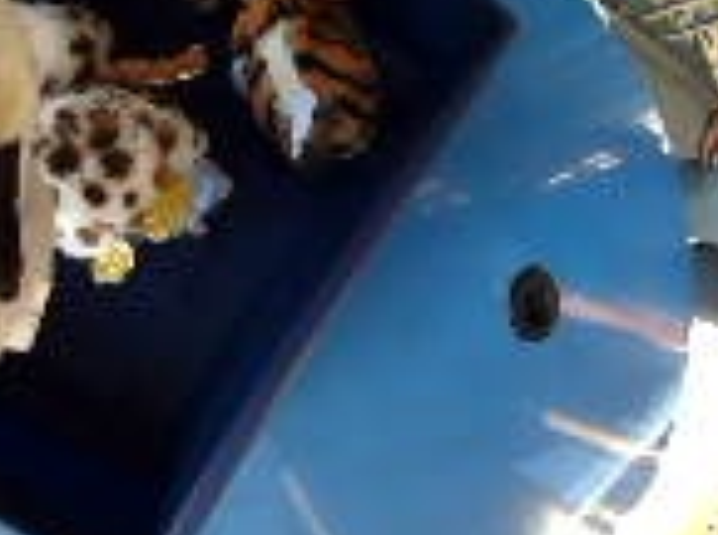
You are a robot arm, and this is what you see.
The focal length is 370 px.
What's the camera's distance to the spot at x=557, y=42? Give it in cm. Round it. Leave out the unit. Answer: 41
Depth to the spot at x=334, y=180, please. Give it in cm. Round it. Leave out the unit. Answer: 25
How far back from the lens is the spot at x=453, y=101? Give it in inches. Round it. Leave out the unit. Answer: 7
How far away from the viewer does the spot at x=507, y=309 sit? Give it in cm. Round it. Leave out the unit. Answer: 33
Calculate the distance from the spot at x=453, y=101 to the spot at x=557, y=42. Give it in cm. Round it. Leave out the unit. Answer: 36
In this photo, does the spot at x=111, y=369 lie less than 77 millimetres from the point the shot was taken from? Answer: No.
